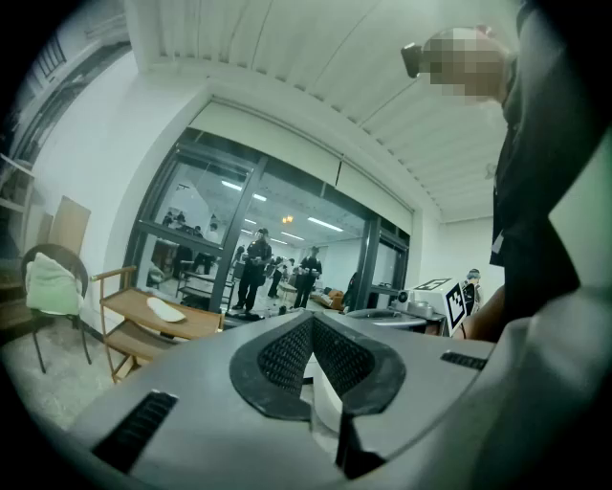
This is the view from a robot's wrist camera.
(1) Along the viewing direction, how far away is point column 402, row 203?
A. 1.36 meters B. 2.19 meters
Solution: B.
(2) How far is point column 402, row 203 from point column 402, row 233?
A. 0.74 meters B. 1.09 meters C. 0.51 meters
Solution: C.
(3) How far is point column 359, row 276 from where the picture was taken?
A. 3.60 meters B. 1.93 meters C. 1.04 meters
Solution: B.
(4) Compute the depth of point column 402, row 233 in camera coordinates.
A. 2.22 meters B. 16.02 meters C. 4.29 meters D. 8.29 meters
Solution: A.
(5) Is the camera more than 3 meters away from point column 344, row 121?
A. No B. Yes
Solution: A.
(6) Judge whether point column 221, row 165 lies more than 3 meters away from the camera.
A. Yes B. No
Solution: B.
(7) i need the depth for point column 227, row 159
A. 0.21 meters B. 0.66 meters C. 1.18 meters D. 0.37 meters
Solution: C.
